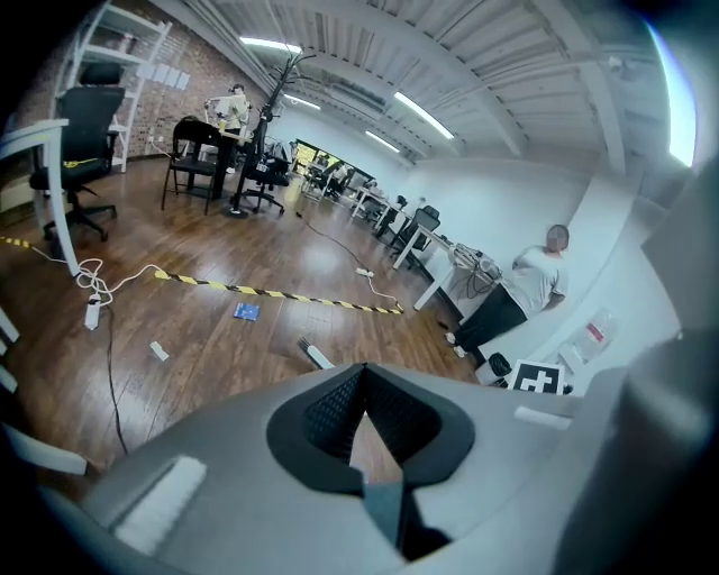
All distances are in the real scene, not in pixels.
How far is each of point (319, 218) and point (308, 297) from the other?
195.5 cm

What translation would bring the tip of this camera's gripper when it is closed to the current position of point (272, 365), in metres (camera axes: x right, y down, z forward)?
(-0.405, 0.323, 0.562)

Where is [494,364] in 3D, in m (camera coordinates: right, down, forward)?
(1.251, 0.766, 1.246)

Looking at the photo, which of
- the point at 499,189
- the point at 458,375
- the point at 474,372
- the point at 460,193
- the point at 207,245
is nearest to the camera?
the point at 207,245

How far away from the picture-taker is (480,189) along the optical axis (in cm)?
246.4

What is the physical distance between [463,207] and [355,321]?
3050 mm

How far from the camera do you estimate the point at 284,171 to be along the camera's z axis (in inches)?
68.87

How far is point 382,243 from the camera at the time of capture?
3.46m

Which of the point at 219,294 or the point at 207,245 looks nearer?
the point at 219,294

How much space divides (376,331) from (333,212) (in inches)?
118.04

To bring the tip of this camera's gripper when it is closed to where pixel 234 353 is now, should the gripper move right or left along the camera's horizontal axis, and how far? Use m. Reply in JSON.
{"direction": "left", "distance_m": 0.560}

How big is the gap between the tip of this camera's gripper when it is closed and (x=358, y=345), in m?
0.98

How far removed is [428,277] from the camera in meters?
3.15

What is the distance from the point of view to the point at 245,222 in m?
1.45

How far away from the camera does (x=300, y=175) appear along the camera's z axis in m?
5.10

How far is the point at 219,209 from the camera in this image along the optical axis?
54.24 inches

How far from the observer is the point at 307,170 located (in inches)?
166.40

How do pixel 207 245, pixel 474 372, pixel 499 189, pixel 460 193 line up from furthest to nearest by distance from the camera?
1. pixel 460 193
2. pixel 499 189
3. pixel 474 372
4. pixel 207 245

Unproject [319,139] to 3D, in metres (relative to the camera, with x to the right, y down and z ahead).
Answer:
(-1.369, -4.797, 4.629)

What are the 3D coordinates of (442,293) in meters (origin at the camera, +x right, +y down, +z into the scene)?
(1.384, 0.192, 2.715)

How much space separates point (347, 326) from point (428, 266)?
8.767 feet

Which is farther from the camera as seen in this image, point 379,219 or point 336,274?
point 379,219

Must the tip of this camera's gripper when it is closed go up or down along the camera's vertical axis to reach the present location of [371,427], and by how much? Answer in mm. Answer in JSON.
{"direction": "down", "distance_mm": 623}

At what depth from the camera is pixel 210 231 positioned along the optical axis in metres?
1.08

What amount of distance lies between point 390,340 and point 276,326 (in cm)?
79.2

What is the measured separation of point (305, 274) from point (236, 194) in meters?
1.16

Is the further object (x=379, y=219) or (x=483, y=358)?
(x=379, y=219)
